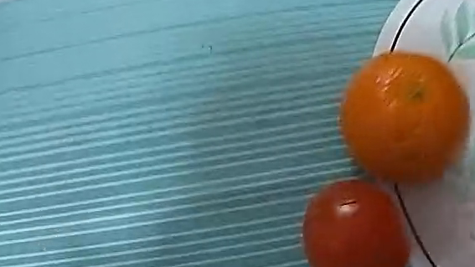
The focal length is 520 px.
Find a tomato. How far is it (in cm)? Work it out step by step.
Location: (354, 239)
Opposite edges: (305, 251), (401, 220)
Size in pixels = sqrt((401 - 305)**2 + (251 - 220)**2) = 101 px
True size ~ 3.1 cm
Depth = focal length * true size / size in pixels = 520 * 3.1 / 101 = 16.0 cm
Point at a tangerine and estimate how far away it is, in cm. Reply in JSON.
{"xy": [405, 107], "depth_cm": 15.8}
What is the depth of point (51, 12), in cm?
21.3
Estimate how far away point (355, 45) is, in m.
0.207
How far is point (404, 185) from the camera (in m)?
0.185
